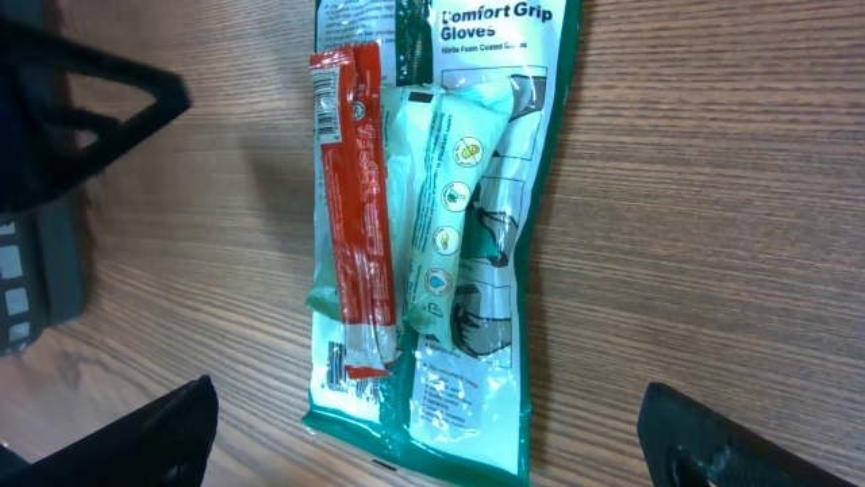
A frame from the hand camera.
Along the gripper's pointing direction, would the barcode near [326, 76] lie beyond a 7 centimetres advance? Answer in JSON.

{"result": true}

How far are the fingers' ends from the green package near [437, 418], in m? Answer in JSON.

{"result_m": 0.145}

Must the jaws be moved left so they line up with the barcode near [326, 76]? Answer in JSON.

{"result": true}

